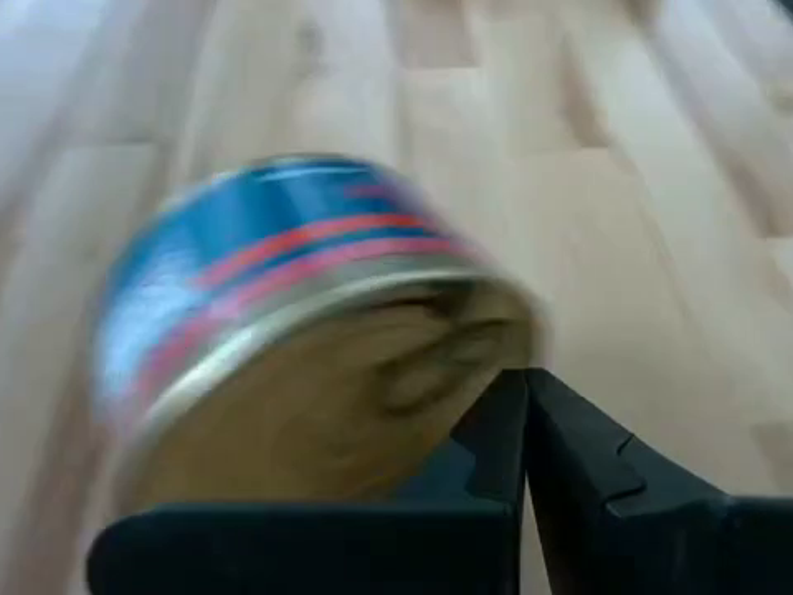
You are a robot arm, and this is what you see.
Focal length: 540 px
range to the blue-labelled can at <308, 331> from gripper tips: 5 cm.
